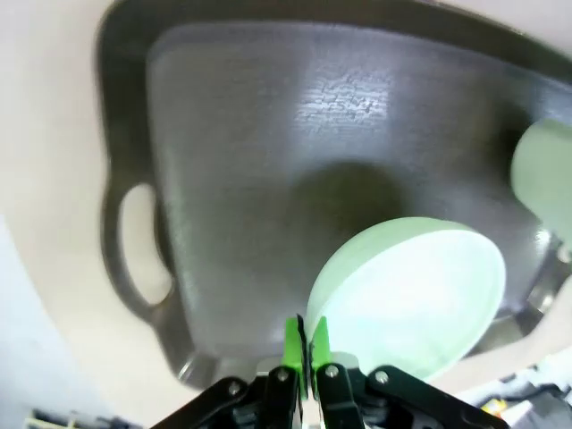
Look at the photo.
From the lens, the point at (56, 231) is about 16.4cm away.
In terms of distance to the camera, between the point at (444, 85) and the point at (202, 304) the larger belongs to the point at (202, 304).
The camera's distance to the tray near (251, 178) comes out to 17.4cm.
